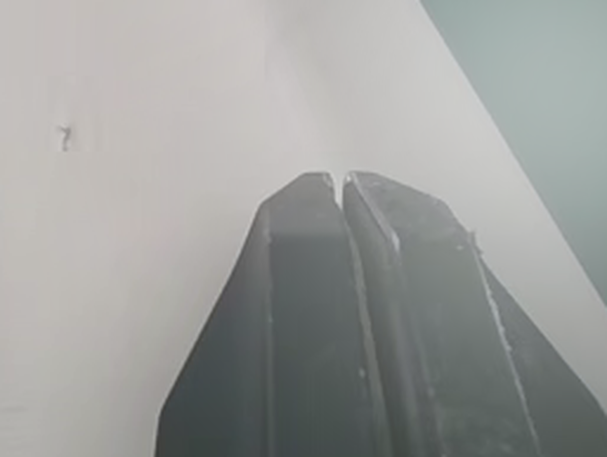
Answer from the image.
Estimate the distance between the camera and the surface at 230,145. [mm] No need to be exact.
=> About 120mm.
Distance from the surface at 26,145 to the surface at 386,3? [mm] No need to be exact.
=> About 56mm.
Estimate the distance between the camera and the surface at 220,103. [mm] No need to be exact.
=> About 123mm.
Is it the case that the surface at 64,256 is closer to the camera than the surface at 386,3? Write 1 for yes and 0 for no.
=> 1
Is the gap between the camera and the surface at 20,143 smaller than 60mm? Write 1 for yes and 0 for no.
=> 0
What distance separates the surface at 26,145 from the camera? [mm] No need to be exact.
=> About 117mm.
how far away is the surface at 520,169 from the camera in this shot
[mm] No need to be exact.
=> About 124mm.
